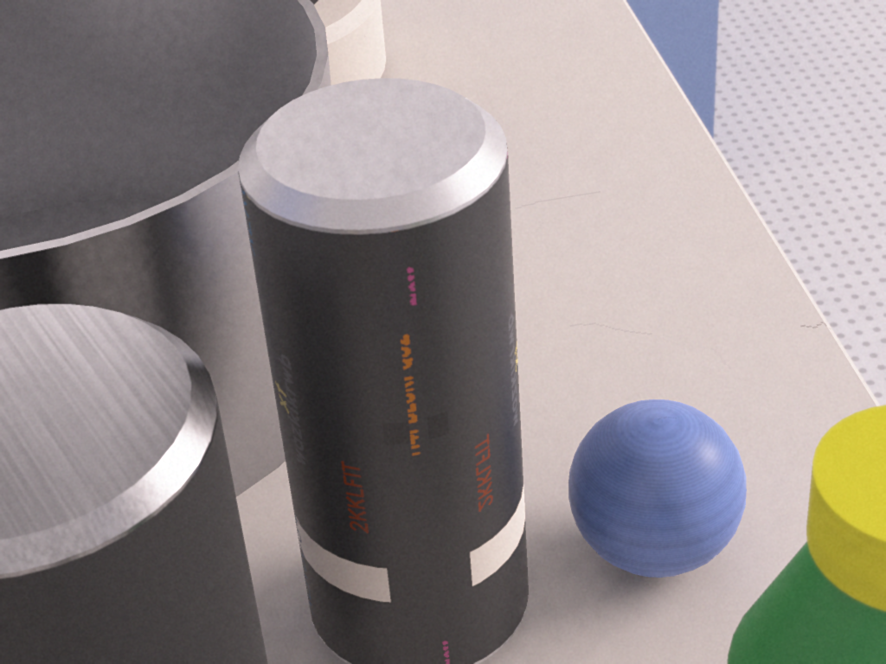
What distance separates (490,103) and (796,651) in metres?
0.377

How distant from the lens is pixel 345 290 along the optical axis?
0.321 meters

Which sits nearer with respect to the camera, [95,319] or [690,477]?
[95,319]

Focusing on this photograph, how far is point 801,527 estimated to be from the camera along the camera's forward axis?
0.425 metres

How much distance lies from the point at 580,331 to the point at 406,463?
0.156m

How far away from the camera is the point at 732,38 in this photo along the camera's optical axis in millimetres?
2483

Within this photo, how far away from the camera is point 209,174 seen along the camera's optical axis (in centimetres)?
54.3

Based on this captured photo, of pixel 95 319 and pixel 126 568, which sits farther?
pixel 95 319

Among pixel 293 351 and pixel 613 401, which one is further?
pixel 613 401

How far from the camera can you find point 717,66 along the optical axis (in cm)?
242.2

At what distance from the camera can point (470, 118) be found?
1.091 ft

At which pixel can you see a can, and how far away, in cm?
(394, 364), 33.1 cm

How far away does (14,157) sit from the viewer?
0.543m

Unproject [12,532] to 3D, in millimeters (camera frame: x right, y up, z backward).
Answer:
(-72, -34, -283)

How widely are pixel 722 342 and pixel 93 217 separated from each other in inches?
8.22

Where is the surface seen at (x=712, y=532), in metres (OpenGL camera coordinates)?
(0.063, -0.047, -0.393)

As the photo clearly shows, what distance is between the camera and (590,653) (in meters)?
0.397
